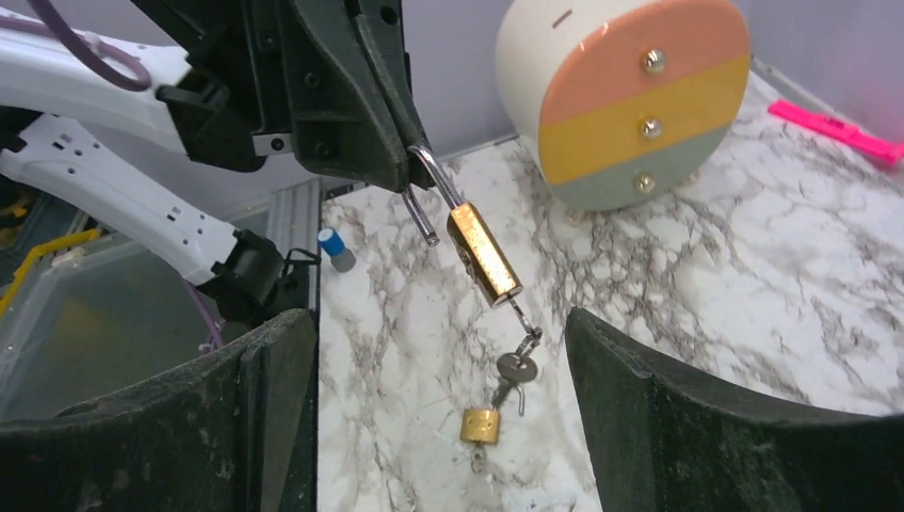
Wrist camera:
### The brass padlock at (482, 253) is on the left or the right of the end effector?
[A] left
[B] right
[B] right

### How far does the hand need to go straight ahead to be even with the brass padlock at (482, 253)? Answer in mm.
13 millimetres.

